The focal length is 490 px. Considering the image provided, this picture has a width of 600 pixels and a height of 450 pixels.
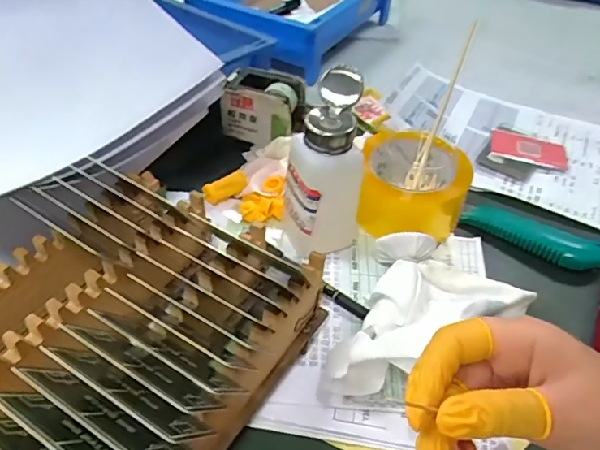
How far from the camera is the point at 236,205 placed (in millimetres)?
481

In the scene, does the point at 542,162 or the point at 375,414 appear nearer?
the point at 375,414

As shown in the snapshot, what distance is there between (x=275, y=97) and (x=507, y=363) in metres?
0.335

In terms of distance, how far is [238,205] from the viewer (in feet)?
1.579

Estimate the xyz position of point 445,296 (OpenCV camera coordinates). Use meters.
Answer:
(0.120, 0.059, 0.403)

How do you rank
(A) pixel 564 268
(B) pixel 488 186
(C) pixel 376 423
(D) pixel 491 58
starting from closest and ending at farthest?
(C) pixel 376 423 < (A) pixel 564 268 < (B) pixel 488 186 < (D) pixel 491 58

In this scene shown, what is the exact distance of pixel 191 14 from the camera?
1.998ft

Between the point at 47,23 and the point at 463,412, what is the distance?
1.369ft

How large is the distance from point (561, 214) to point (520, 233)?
0.240ft

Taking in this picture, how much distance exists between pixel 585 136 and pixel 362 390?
44.7 centimetres

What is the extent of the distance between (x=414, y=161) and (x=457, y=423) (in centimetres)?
32.4

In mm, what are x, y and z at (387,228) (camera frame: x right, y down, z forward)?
(83, 3, 465)

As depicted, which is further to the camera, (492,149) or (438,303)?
(492,149)

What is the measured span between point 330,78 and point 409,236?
0.140 metres

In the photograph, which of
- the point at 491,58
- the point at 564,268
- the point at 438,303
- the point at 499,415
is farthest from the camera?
the point at 491,58

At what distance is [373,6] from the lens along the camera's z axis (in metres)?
0.758

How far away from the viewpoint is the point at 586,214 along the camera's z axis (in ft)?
1.623

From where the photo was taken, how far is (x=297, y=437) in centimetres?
32.3

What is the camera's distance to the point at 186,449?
290 millimetres

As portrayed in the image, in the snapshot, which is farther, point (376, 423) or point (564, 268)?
point (564, 268)

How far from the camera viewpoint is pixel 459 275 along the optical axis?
0.404 m

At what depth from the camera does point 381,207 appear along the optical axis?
445 mm

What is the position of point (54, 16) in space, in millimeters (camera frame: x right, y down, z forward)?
(-200, -170, 405)
